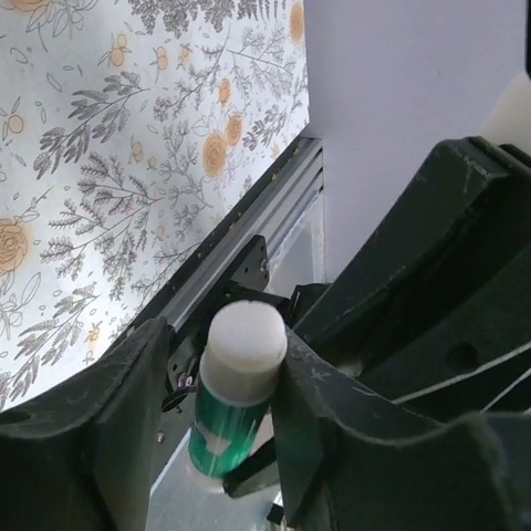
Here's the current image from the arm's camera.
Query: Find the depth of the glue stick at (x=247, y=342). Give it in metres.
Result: 0.106
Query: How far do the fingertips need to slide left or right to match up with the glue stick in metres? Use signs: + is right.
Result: 0.008
